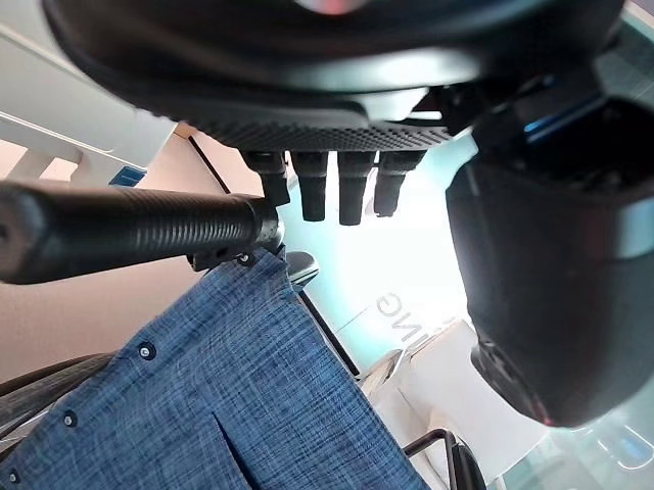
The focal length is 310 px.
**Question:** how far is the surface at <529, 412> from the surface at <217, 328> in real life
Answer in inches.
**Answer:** 7.2 in

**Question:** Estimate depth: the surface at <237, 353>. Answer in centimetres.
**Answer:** 19.2 cm

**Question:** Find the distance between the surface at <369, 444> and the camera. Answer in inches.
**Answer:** 6.2 in

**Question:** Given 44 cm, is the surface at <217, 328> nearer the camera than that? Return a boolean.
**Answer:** true

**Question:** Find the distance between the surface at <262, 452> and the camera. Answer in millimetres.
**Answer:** 182 mm

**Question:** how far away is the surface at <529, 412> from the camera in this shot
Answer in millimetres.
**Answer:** 73 mm

